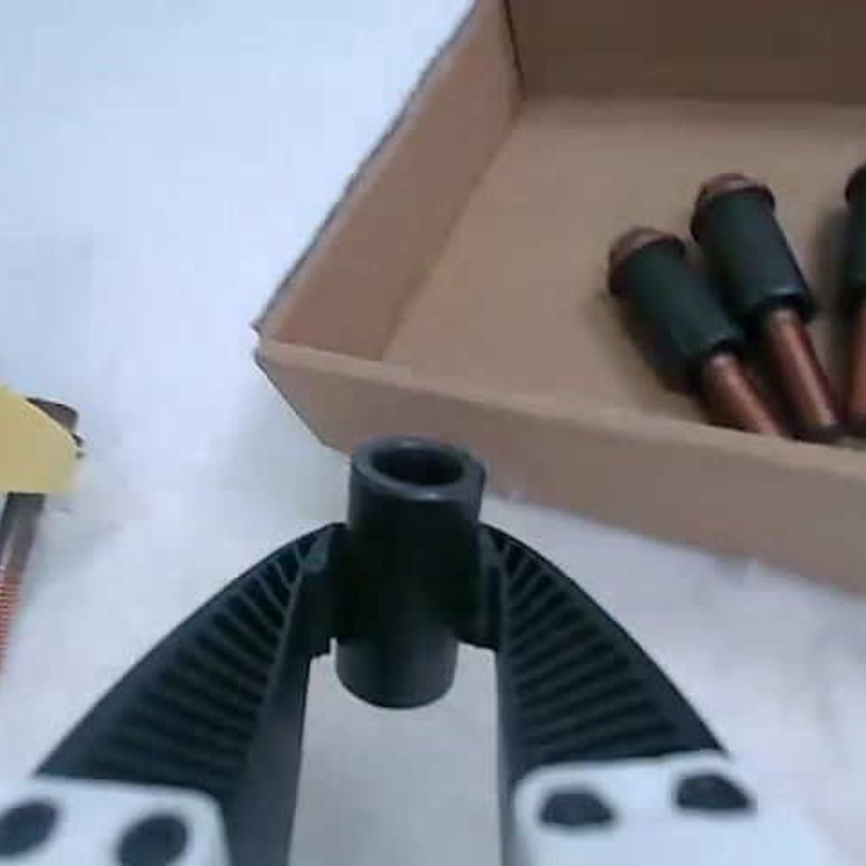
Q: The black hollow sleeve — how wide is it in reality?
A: 0.7 inches.
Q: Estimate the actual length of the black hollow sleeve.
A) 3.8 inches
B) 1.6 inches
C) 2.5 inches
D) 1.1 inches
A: B
